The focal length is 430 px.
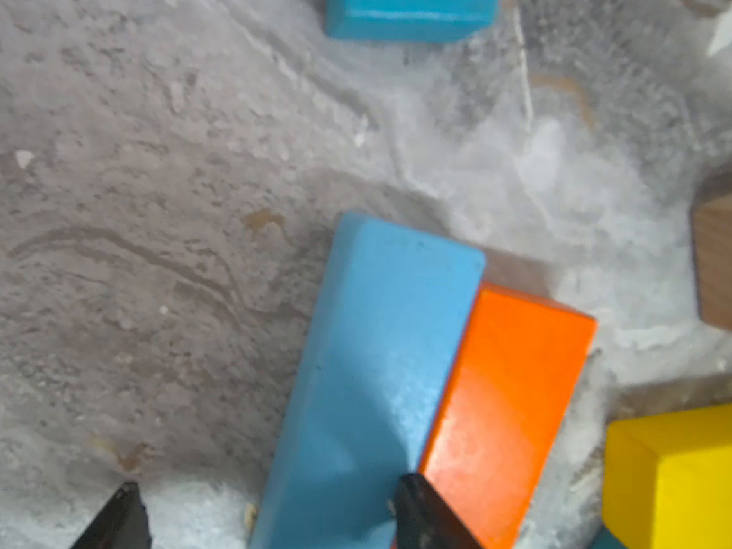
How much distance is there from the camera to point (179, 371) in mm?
94

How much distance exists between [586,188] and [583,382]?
47 mm

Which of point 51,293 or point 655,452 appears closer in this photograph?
point 51,293

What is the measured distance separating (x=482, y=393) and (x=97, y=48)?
10.3 cm

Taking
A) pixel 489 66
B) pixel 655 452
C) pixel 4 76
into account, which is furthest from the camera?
pixel 655 452

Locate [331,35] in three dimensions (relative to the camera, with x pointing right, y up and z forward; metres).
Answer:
(-0.007, 0.045, 0.084)

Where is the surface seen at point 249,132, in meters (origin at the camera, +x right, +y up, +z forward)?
(-0.025, 0.028, 0.086)

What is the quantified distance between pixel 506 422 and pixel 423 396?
21mm

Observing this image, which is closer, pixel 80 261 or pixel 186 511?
pixel 80 261

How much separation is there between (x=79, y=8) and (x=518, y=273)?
0.360 ft

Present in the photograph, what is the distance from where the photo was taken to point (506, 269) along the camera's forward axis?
4.41 inches

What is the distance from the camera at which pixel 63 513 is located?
93 millimetres

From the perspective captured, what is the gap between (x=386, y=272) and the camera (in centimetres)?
8.7

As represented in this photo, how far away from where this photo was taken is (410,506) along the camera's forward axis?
9.0 cm

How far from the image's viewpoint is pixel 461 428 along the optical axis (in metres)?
0.100

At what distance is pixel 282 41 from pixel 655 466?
12.5 cm

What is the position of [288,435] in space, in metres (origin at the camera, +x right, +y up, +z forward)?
(-0.018, -0.033, 0.095)

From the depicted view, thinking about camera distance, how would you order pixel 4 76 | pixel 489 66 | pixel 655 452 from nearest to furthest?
pixel 4 76, pixel 489 66, pixel 655 452

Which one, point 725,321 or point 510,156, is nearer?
point 510,156

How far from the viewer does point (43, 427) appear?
87 mm

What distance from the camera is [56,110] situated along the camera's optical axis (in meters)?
0.074

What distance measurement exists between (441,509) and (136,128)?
0.091 metres

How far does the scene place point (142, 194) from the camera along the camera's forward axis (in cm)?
8.3
